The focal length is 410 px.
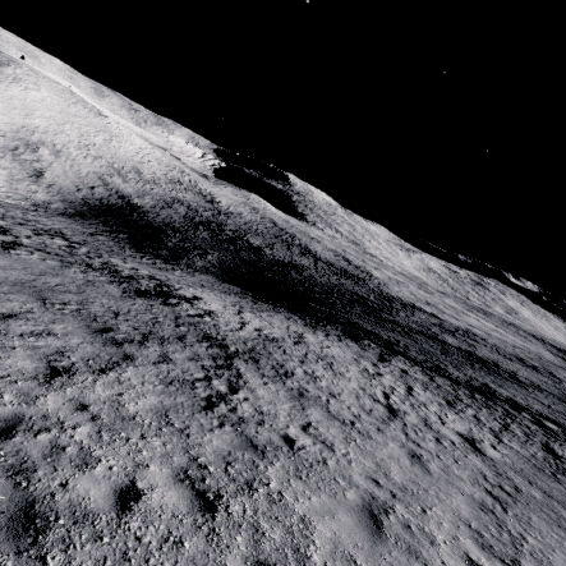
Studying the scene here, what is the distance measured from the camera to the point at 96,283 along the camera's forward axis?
17827 mm

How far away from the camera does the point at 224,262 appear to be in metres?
60.1

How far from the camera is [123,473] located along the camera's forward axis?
5.69 m

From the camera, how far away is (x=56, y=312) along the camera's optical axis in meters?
11.5

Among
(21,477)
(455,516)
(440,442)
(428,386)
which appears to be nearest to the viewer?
(21,477)

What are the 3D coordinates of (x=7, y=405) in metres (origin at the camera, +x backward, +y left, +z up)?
(-6.28, 4.01, -1.82)

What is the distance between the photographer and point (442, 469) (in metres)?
10.5

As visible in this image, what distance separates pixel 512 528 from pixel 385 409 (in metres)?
5.99

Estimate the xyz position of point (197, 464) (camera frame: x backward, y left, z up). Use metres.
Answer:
(-6.56, 1.35, -2.93)

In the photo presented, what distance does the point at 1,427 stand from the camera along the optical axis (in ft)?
18.8

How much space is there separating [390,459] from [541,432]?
15043 mm

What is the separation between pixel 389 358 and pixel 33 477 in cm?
2410

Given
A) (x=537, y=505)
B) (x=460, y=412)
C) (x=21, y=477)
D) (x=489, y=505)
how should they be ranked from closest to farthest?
(x=21, y=477) → (x=489, y=505) → (x=537, y=505) → (x=460, y=412)

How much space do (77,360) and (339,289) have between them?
187 feet

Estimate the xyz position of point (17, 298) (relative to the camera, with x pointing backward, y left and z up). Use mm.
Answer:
(-11448, 6959, -458)

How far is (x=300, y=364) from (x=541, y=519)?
9.23m

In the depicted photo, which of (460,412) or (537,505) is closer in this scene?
(537,505)

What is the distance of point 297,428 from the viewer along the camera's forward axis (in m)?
9.56

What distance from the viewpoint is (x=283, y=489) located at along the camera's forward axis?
6709mm

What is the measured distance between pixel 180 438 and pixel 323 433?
4.02 m

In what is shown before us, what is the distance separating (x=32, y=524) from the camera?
4.35 meters

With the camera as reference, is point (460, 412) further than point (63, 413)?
Yes

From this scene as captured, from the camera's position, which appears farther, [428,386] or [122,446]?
[428,386]
